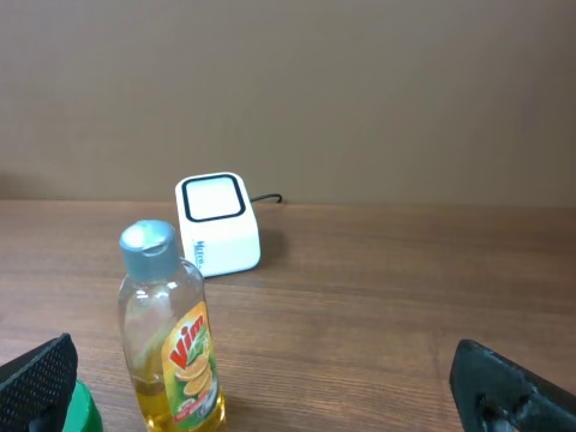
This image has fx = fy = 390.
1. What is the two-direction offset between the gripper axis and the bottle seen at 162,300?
left by 6.0 cm and down by 7.0 cm
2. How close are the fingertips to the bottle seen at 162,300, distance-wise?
14.7 cm
